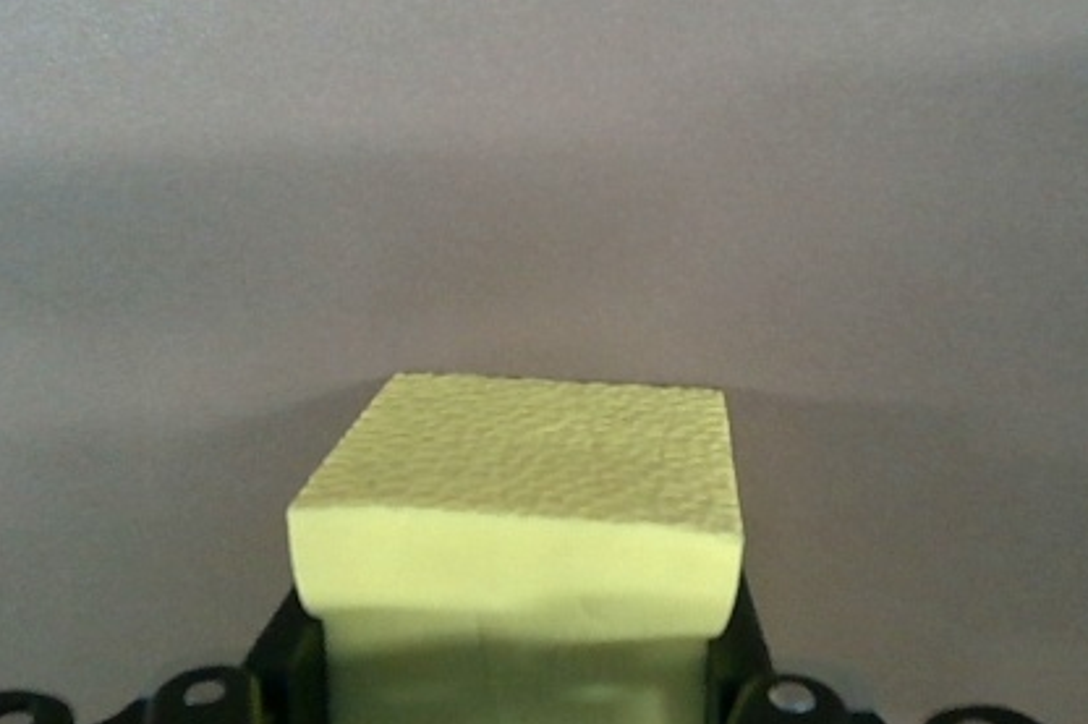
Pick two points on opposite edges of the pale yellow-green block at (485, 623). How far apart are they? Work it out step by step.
True span ≈ 5.2 cm
Edge pixels: (325, 623), (723, 623)
Span in the image = 723 - 325 = 398 px
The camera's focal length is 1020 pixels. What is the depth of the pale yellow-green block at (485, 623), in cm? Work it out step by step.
Depth = focal length * true span / span in the image = 1020 * 5.2 / 398 = 13.3 cm
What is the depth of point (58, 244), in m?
0.18
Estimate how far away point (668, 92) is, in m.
0.17
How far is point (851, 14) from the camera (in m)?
0.17
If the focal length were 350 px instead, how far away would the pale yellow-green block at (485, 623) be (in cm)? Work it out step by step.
Depth = focal length * true span / span in the image = 350 * 5.2 / 398 = 4.6 cm
